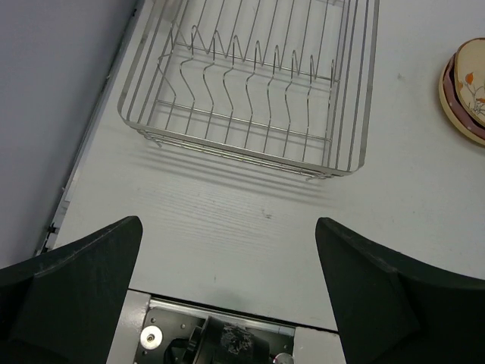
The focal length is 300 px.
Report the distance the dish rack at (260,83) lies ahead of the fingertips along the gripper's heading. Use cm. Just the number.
36.6

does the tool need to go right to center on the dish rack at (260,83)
Yes.

